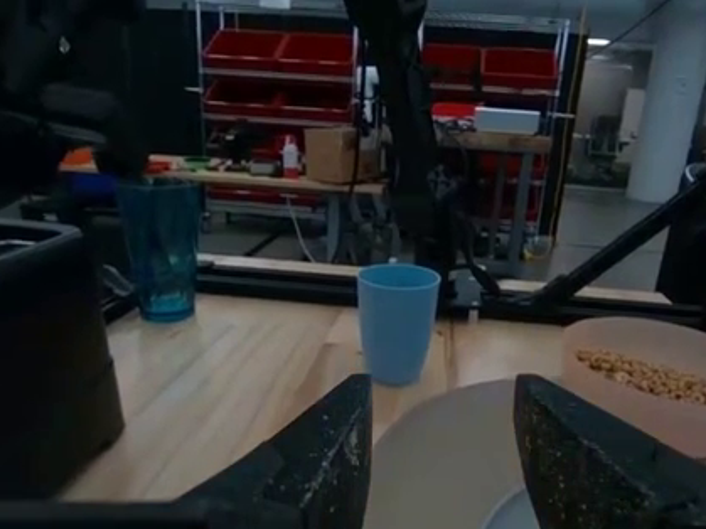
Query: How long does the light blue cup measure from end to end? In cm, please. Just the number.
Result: 11.9
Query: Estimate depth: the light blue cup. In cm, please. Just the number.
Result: 51.0
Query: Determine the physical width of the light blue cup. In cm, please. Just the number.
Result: 6.7
